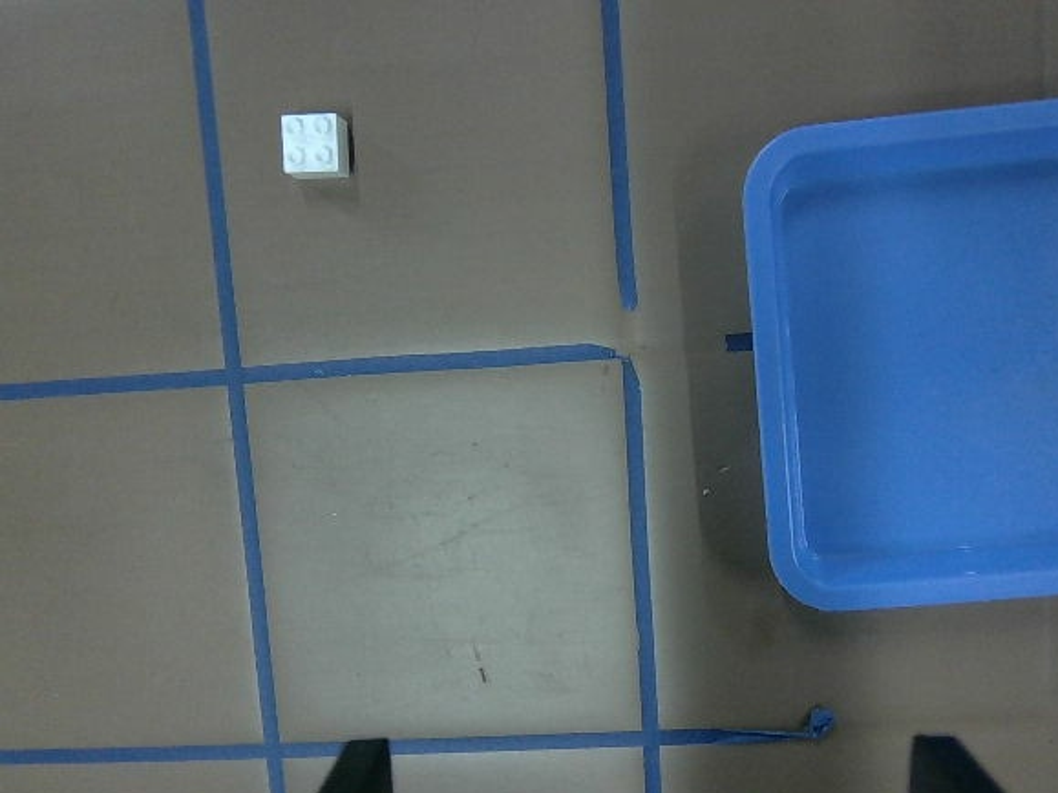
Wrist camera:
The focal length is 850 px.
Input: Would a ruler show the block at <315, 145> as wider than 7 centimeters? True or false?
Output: false
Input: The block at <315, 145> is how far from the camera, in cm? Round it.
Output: 48 centimeters
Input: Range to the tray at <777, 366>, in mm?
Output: 463 millimeters
